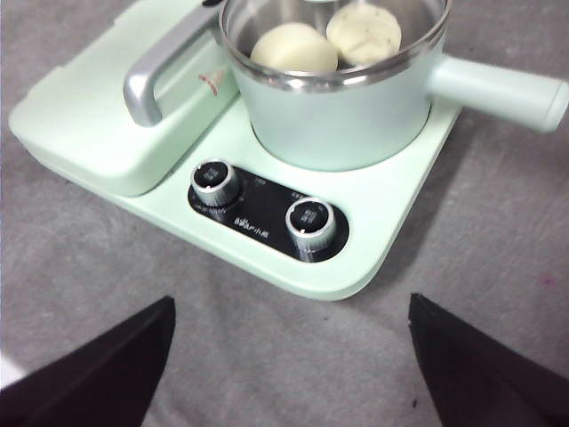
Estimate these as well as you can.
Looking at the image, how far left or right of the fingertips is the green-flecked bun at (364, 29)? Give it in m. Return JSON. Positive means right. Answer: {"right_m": 0.053}
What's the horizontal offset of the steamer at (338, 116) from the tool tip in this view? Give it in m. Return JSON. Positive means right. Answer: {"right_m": 0.030}
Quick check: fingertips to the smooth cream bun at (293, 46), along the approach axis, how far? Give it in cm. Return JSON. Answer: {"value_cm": 20.6}
